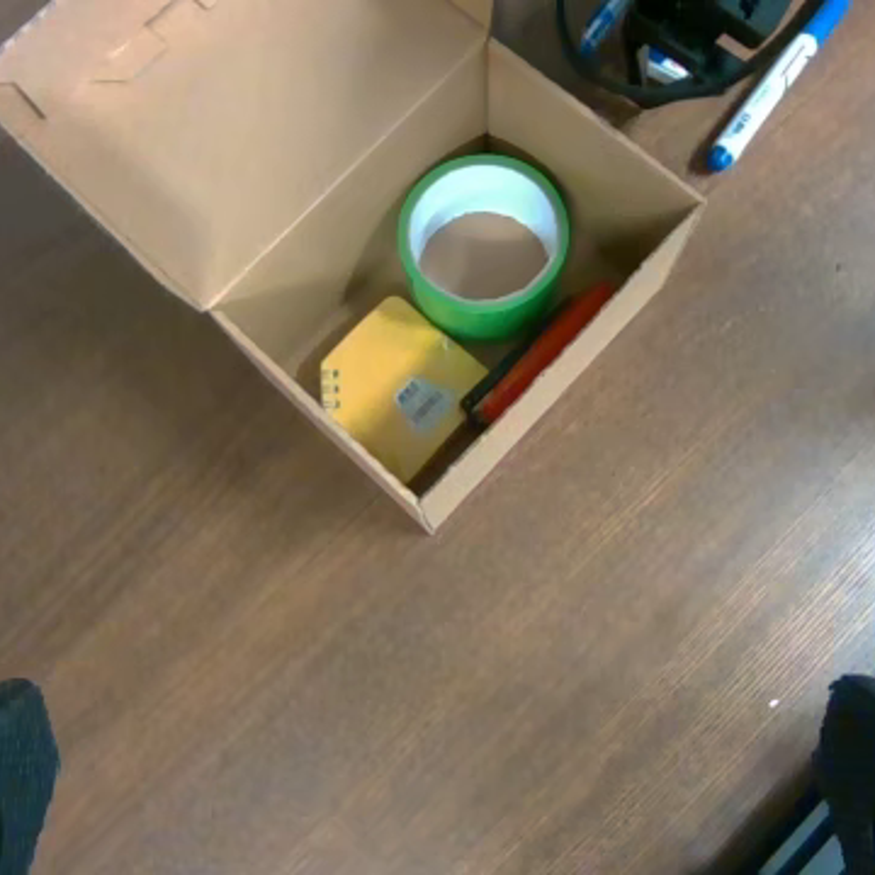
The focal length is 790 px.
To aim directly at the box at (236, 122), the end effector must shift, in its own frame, up.
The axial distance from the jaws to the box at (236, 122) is 33 cm.
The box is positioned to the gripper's left.
